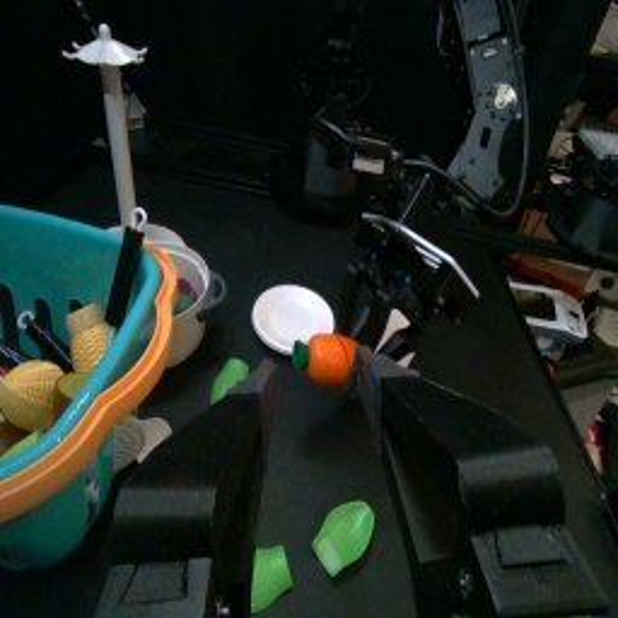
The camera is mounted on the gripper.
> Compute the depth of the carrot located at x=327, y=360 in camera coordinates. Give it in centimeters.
33 centimeters
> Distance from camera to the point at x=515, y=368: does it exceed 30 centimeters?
yes
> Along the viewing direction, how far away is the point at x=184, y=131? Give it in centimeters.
84 centimeters
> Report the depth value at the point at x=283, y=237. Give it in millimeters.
623 millimeters
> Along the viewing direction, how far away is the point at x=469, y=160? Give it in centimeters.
39 centimeters
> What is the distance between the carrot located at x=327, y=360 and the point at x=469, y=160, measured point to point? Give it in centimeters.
22 centimeters
